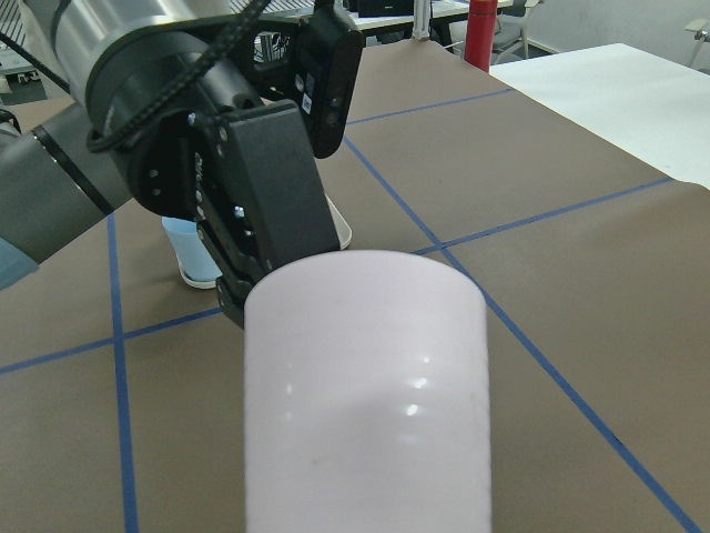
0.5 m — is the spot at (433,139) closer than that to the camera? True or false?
false

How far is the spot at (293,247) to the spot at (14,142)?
0.242 m

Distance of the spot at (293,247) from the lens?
0.201 m

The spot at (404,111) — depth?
1.002 m

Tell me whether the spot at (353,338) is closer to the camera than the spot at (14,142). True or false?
true

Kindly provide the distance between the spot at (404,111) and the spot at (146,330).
0.657 m

